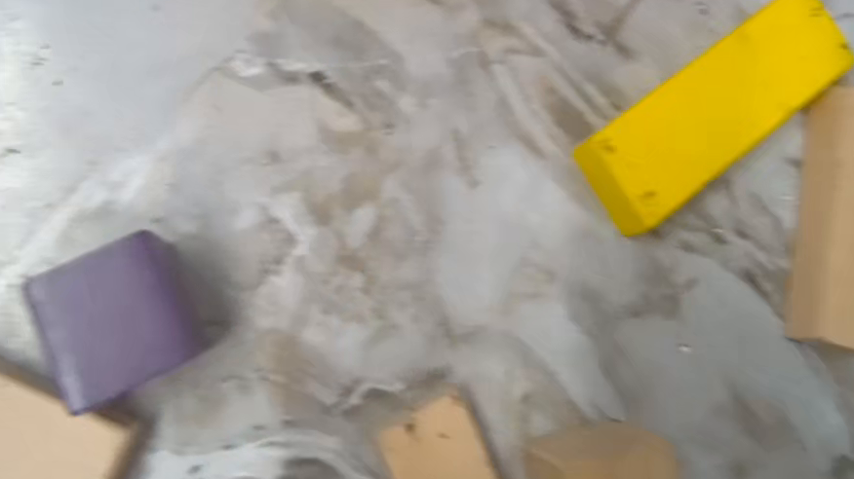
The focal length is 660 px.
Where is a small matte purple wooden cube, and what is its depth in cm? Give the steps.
Pixel: (112, 311)
Opposite edges: (86, 253), (143, 382)
Size in pixels = sqrt((143 - 86)^2 + (382 - 253)^2) = 141 px
Actual size ≈ 3.0 cm
Distance from the camera = focal length * actual size / size in pixels = 660 * 3.0 / 141 = 14.0 cm
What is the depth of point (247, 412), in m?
0.176
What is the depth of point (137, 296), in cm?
14.9
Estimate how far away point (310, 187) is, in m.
0.188
